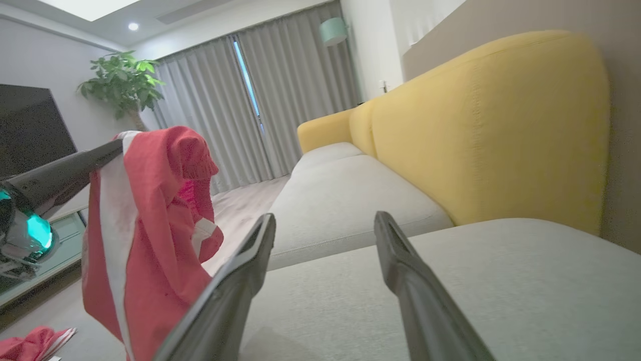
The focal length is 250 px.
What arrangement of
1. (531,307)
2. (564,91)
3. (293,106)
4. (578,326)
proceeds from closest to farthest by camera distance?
(578,326), (531,307), (564,91), (293,106)

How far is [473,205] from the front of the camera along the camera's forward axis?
1.835ft

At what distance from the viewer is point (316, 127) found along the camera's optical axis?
2.732 metres

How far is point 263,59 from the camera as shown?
129.98 inches

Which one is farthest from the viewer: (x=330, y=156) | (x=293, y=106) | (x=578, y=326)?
(x=293, y=106)

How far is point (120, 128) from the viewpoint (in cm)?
284.2

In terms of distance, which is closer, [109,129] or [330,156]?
[330,156]

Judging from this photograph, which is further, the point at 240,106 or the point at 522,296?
the point at 240,106

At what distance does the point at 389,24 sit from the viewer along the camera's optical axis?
1601mm

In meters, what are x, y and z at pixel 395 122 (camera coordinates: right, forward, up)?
(0.301, 1.002, 0.319)

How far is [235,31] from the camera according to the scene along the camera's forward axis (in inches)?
123.91

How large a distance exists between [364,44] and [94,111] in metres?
2.936

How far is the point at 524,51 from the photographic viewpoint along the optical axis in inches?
17.92

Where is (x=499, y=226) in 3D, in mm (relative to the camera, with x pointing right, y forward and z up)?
(314, 431, -46)

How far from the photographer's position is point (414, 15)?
1.525 meters

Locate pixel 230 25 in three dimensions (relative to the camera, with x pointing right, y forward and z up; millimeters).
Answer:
(-1169, 3116, 2246)

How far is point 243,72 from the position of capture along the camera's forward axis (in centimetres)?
335.5

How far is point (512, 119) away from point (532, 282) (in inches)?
13.36

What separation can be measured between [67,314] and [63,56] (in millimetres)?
2605

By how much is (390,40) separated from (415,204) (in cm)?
150.8

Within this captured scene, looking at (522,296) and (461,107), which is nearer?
(522,296)

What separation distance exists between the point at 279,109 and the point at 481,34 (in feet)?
9.762

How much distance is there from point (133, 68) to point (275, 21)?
1806mm
